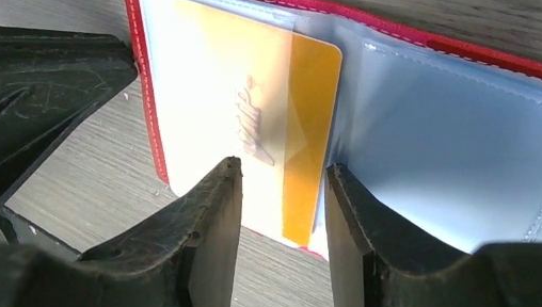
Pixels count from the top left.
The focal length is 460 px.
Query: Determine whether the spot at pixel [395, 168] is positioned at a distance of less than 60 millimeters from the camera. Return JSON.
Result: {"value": false}
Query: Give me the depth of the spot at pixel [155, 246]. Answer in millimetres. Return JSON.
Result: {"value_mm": 80}
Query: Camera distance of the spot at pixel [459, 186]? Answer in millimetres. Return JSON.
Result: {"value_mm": 121}
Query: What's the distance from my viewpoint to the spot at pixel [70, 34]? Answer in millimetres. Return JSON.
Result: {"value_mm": 163}
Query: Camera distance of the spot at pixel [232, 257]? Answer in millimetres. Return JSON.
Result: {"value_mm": 128}
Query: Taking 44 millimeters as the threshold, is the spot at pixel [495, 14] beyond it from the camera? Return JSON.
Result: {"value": true}
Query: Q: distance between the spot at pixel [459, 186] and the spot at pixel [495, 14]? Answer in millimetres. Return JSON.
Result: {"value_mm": 46}
